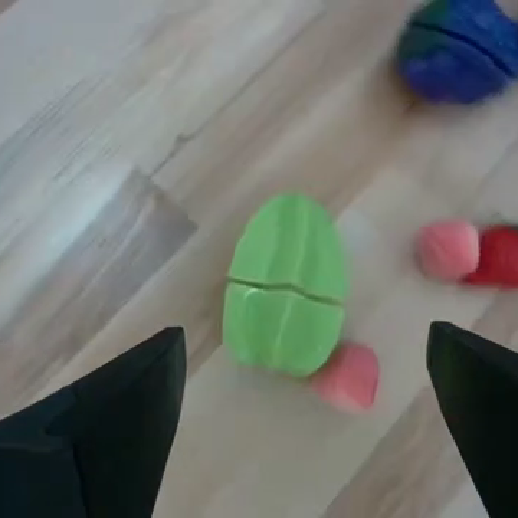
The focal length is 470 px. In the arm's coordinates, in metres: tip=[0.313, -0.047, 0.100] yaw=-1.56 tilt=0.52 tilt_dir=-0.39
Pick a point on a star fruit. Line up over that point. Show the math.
Star fruit: at (287, 285)
Spot straight below the gripper: (245, 336)
Offset right in the image ~ 0.014 m
Offset up in the image ~ 0.020 m
Image right, in the arm's axes = (cos(yaw), sin(yaw)) = (cos(-1.56), sin(-1.56)) = (0.011, -1.000)
Image up, in the arm's axes = (-sin(yaw), cos(yaw)) = (1.000, 0.011)
Move = offset right * image right + offset up * image up = 0.014 * (0.011, -1.000) + 0.020 * (1.000, 0.011) = (0.020, -0.014) m
New position = tip + move = (0.313, -0.047) + (0.020, -0.014) = (0.333, -0.061) m
Distance to move = sqrt(0.020**2 + (-0.014)**2) = 0.024 m
Lined up before moving (within 0.02 m)? 0.024 >= 0.02, so no
